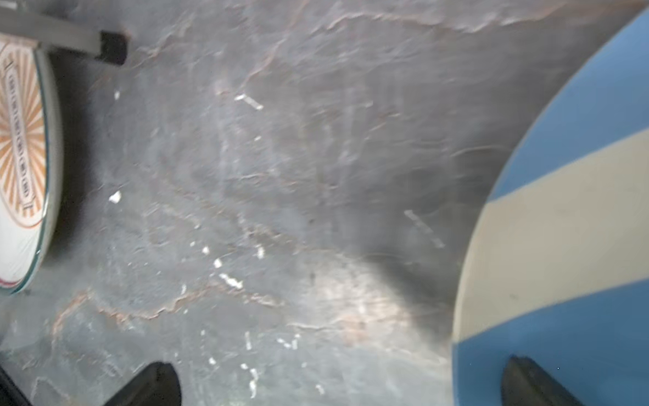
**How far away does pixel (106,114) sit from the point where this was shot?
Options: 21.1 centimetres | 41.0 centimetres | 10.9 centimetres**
21.1 centimetres

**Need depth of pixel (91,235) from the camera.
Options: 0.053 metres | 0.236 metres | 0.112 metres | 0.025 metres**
0.236 metres

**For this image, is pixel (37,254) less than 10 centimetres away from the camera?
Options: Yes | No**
No

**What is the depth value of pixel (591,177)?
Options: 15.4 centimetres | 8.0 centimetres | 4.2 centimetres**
8.0 centimetres

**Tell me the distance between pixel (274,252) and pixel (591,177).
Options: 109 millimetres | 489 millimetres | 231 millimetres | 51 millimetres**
109 millimetres

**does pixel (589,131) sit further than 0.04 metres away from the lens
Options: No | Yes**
Yes

